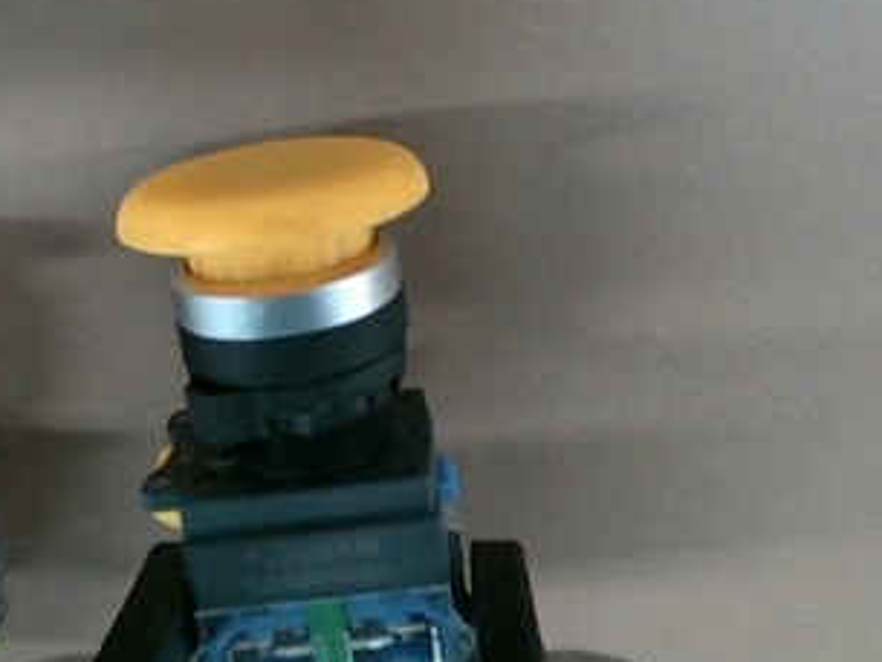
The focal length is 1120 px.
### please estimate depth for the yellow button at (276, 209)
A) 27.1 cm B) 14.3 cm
B

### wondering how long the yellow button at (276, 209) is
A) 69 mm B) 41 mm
B

